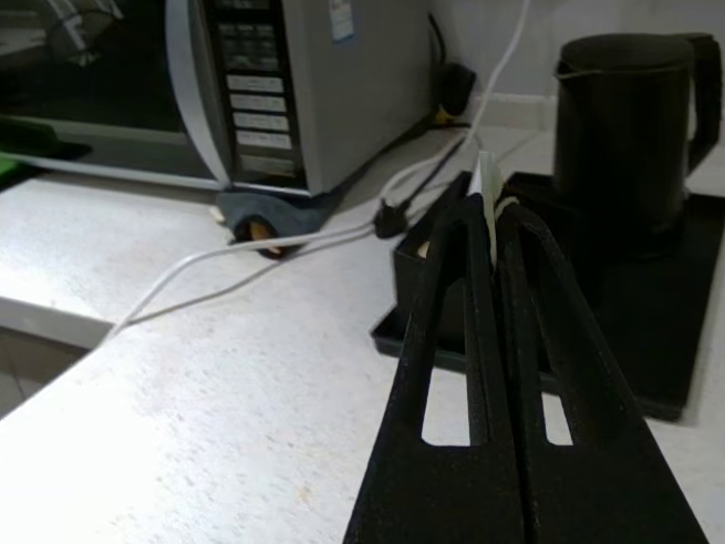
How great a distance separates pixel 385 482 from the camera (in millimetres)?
78

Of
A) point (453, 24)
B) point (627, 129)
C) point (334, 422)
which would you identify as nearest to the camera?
point (334, 422)

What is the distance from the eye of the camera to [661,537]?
7.0cm

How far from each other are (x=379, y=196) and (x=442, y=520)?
761 mm

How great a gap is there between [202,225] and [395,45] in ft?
1.068

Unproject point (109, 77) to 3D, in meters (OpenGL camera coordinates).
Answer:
(-0.277, 0.215, -0.815)

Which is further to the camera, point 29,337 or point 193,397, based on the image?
point 29,337

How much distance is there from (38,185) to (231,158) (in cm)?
31.5

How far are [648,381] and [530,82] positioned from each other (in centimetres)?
57.8

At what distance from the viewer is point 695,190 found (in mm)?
774

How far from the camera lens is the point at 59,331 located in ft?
2.304

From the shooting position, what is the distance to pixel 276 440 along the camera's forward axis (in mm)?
503

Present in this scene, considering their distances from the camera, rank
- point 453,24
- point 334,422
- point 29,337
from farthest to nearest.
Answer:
point 453,24 > point 29,337 > point 334,422

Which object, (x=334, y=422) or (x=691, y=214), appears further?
(x=691, y=214)

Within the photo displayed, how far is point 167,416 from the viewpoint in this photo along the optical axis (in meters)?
0.537

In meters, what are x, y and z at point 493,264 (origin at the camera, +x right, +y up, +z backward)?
(0.020, 0.001, -0.108)

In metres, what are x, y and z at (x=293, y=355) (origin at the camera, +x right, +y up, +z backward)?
(-0.054, -0.067, -0.585)

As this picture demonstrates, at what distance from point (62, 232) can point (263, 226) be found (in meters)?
0.249

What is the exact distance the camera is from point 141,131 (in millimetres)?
833

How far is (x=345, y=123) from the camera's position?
80.2cm

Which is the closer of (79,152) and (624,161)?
(624,161)

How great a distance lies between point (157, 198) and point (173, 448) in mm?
441

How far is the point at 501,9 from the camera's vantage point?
3.055 ft
